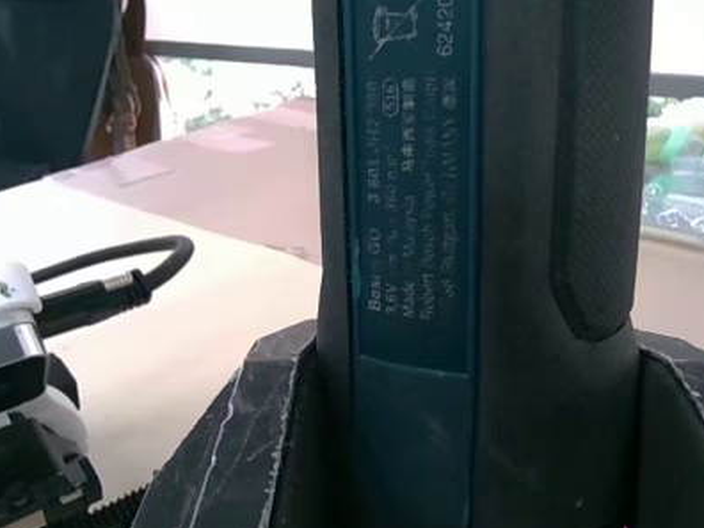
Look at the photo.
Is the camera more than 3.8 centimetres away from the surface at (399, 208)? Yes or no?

yes

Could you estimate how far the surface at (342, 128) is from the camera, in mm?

The surface at (342, 128) sits about 69 millimetres away.

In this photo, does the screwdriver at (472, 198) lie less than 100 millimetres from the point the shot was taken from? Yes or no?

yes

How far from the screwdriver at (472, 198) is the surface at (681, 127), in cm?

Looks like 55.2 centimetres.

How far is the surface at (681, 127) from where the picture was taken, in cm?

The depth is 54.2 centimetres.

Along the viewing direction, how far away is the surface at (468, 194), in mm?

About 64 millimetres from the camera.

